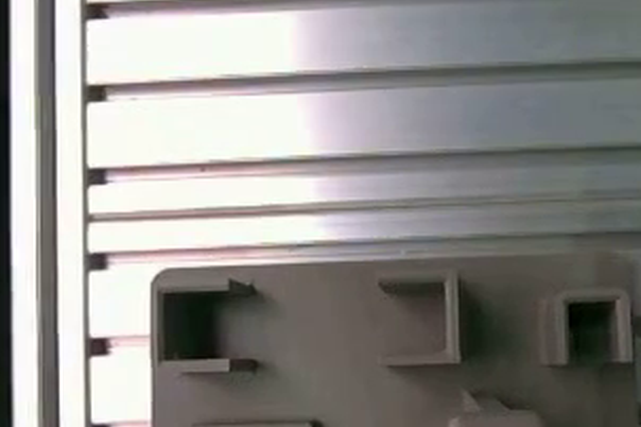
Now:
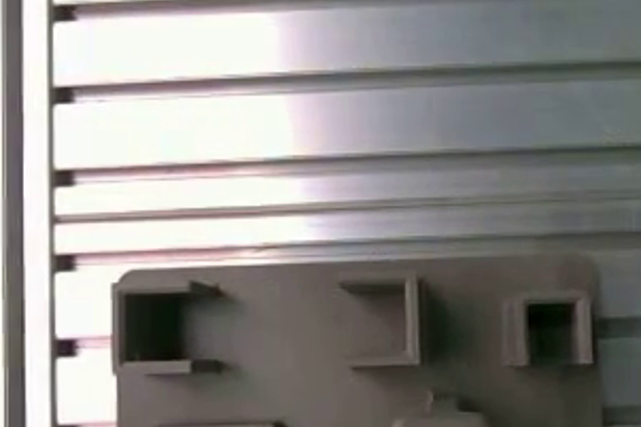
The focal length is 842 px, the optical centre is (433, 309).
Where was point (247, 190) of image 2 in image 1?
[281, 188]
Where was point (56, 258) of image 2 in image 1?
[89, 256]
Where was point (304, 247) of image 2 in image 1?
[338, 246]
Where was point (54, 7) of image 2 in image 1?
[86, 5]
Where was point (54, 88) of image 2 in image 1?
[87, 86]
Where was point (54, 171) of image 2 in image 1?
[87, 169]
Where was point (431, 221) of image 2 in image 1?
[466, 220]
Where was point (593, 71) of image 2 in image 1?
[628, 69]
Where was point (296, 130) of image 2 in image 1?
[327, 129]
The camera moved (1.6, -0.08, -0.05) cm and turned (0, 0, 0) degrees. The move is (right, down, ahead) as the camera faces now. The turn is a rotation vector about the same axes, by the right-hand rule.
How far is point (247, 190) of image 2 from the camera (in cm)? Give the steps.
Match in image 1: (281, 188)
Lens distortion: small
With the camera's turn undone = (281, 188) rotated by (0, 0, 0) degrees = (281, 188)
Shift in x = 281 - 247 = 34 px
Pixels from centre = 281 - 433 = -152 px
Depth = (focal length * move right - pixels from centre * move ahead) / shift = (842 * 1.6 - (-152) * (-0.05)) / 34 = (1347.2 - 7.6) / 34 = 1339.6 / 34 = 39.4 cm
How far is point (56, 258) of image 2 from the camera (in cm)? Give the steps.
Match in image 1: (89, 256)
Lens distortion: small
With the camera's turn undone = (89, 256) rotated by (0, 0, 0) degrees = (89, 256)
Shift in x = 89 - 56 = 33 px
Pixels from centre = 89 - 433 = -344 px
Depth = (focal length * move right - pixels from centre * move ahead) / shift = (842 * 1.6 - (-344) * (-0.05)) / 33 = (1347.2 - 17.2) / 33 = 1330 / 33 = 40.3 cm
